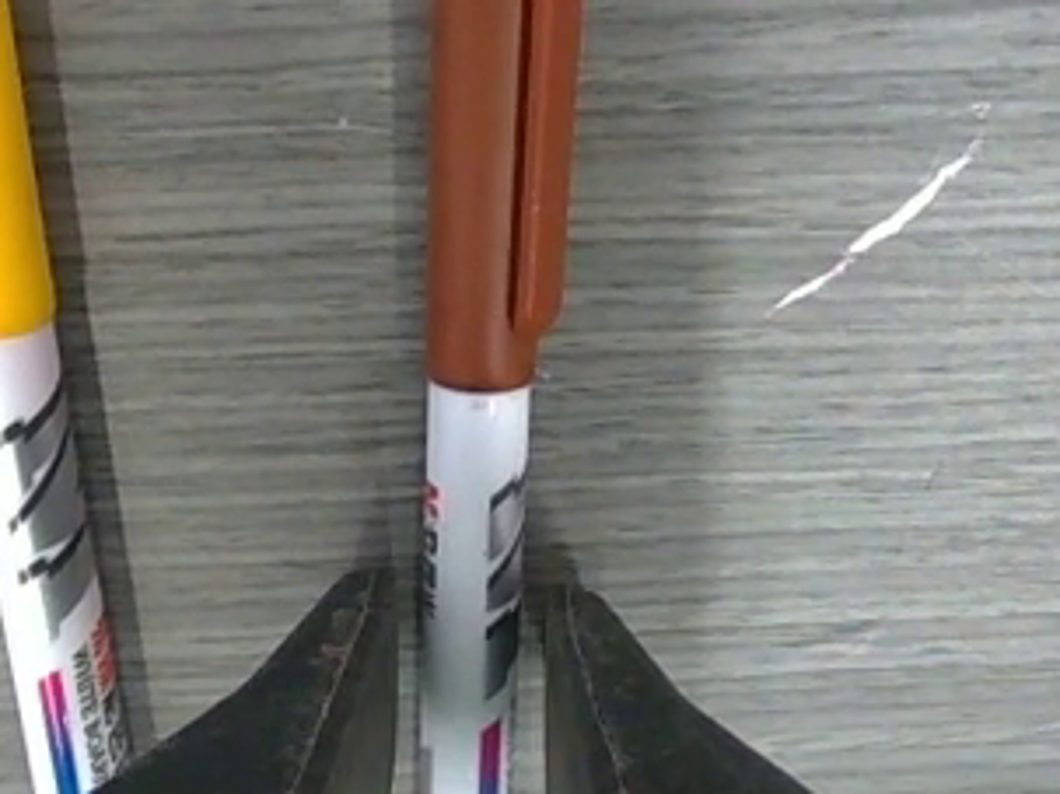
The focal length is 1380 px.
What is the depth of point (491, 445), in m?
0.134
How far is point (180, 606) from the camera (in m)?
0.150
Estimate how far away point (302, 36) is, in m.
0.128
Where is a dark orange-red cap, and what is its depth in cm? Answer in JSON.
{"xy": [509, 5], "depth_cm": 11.5}
